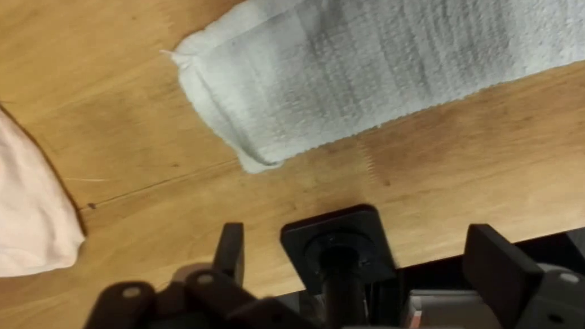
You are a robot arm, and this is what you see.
Does the spot at <285, 252> appear deeper in the image than the spot at <13, 171>? yes
What's the z-distance of the spot at <302, 145> from the camera? Give it in mm. No need to be exact. 237
dist the spot at <452, 146> to the spot at <231, 189>? Give it in mm. No need to be exact. 150
So how far is the spot at <285, 252> from the spot at <270, 183>? Give it in mm. No need to be exact. 72
What is the depth value of the spot at <270, 183>? Give it in mm. No need to be exact. 287
In this picture, how far from the camera is the spot at <231, 189>? Give it in mm. No need to be exact. 290
